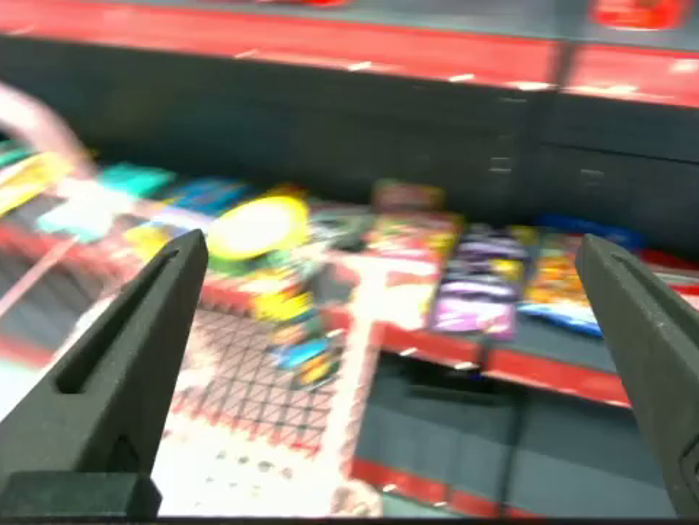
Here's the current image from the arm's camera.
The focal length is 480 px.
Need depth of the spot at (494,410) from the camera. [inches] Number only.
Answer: 39.2
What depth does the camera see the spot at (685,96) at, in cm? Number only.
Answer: 37.2
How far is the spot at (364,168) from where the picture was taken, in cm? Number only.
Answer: 88.5
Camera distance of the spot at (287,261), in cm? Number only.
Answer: 41.2
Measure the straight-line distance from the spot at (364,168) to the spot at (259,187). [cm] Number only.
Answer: 22.5
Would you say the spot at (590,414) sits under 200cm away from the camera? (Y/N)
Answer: Y
